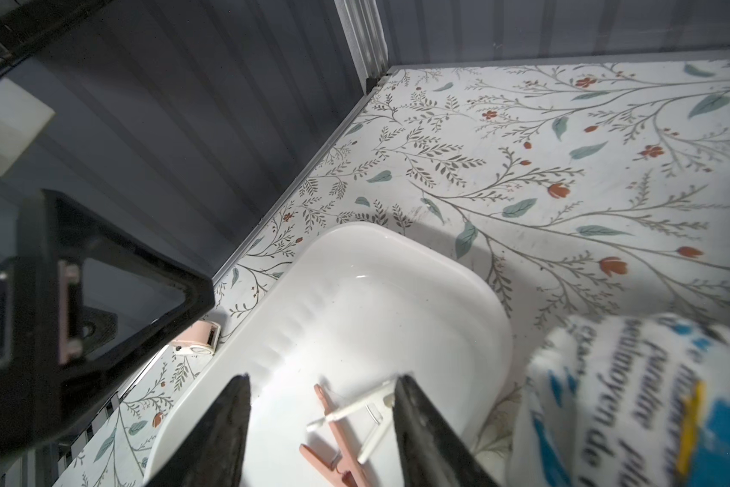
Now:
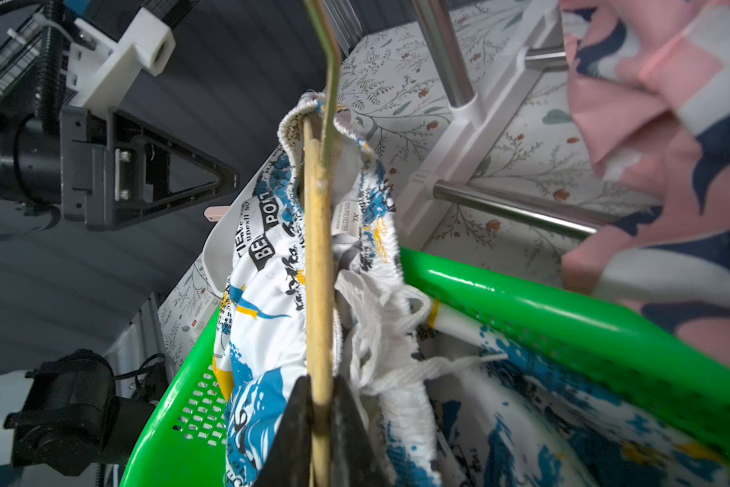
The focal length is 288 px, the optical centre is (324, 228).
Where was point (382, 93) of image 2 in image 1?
[463, 167]
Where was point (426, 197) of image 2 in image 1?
out of view
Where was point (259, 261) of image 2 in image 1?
out of view
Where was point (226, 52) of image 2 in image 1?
[204, 52]
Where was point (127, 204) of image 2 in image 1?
moved
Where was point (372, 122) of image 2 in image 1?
[460, 219]
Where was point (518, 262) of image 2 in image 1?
out of view
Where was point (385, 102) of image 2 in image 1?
[477, 186]
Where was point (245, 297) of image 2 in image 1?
out of view
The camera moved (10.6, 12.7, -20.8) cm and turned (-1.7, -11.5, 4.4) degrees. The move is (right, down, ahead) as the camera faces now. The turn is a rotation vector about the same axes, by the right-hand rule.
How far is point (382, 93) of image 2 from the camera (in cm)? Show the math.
Same point in image 1: (463, 167)
Lens distortion: small, but non-square pixels can throw off triangulation
Depth by eye: about 47.8 cm
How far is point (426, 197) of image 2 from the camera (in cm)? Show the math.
Same point in image 1: out of view, so can't triangulate
Depth by eye: about 26.7 cm
